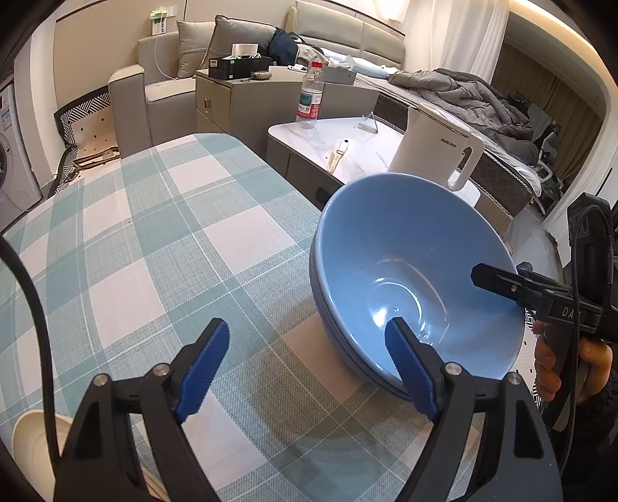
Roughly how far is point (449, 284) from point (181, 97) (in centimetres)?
130.4

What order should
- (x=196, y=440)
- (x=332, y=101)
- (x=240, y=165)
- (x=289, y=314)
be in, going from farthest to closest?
(x=332, y=101) > (x=240, y=165) > (x=289, y=314) > (x=196, y=440)

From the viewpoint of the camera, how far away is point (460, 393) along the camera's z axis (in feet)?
0.176

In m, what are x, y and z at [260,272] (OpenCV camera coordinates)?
(-0.044, 0.015, 0.224)

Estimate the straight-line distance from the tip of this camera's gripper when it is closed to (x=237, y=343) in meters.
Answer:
0.082

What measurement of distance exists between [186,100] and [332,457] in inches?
53.71

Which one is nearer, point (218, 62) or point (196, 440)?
point (196, 440)

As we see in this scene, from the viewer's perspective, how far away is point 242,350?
176 mm

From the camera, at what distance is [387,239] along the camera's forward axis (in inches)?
7.73

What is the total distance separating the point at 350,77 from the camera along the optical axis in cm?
75.2

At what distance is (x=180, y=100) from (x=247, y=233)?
3.722ft

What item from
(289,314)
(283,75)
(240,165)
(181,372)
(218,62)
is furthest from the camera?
(283,75)

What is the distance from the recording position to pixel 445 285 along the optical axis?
0.622 ft

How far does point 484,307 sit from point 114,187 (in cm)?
47.7

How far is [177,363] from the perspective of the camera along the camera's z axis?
0.233 feet

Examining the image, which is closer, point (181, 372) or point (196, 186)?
point (181, 372)

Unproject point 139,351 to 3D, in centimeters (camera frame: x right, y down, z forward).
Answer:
(-14.1, 8.1, 15.1)

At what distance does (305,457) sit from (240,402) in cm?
6.6

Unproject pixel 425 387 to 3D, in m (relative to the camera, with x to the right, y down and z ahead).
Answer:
(0.040, 0.044, 0.064)

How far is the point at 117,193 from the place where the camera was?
25.4cm

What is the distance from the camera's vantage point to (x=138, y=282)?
0.188 m

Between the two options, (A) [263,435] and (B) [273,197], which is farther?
(B) [273,197]

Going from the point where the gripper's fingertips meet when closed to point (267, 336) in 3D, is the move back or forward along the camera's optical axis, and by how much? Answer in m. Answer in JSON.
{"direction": "forward", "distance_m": 0.057}

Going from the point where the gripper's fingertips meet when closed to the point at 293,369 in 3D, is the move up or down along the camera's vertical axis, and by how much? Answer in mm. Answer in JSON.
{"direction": "down", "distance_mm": 56}

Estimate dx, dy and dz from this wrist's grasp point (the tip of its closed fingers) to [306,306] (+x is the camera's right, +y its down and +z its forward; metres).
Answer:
(-0.001, 0.010, 0.082)

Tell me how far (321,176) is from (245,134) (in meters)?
0.349

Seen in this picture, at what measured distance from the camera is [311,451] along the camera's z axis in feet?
0.436
